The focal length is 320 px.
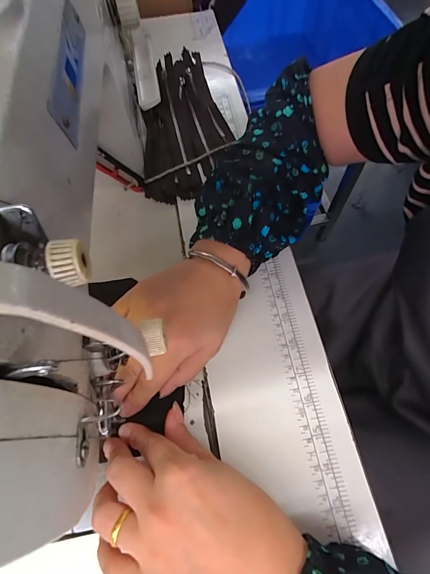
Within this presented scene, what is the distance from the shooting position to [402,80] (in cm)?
24.8

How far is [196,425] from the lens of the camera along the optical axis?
273mm

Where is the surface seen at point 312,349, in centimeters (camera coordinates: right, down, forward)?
(9.0, 5.8, 29.7)

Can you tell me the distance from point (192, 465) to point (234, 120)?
1.305 ft

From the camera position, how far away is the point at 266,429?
0.891 feet

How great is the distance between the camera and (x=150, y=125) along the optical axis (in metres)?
0.413

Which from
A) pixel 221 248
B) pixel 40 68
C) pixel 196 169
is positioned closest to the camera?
pixel 40 68

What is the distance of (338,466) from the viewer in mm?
256

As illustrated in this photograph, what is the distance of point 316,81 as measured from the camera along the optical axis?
0.321 meters

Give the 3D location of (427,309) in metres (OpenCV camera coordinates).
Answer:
(0.195, 0.021, 0.293)

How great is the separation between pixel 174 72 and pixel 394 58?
0.260 metres

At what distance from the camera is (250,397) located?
28.2cm

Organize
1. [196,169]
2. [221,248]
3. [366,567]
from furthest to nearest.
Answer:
[196,169]
[221,248]
[366,567]

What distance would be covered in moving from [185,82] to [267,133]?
0.593ft

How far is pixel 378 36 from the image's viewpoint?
0.699 metres

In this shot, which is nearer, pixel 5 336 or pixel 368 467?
pixel 5 336

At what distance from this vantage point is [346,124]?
0.297 m

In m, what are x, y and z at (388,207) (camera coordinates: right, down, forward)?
(0.641, -0.294, 1.185)

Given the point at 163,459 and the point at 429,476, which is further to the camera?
the point at 429,476

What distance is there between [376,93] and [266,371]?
0.830ft

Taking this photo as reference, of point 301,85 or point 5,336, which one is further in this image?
point 301,85

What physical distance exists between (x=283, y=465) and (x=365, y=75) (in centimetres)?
33.4

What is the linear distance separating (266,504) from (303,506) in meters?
0.063
